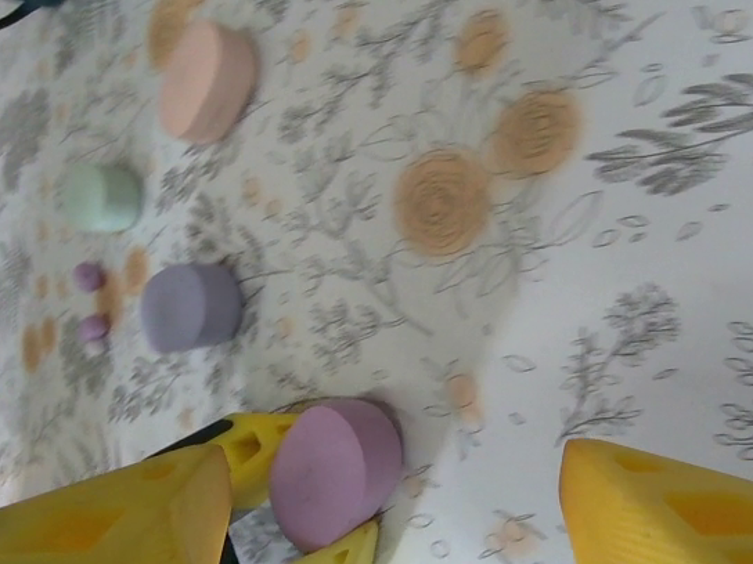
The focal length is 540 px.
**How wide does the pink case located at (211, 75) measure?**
The pink case located at (211, 75): about 4.1 centimetres.

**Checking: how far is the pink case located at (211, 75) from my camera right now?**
I'd say 23.8 centimetres.

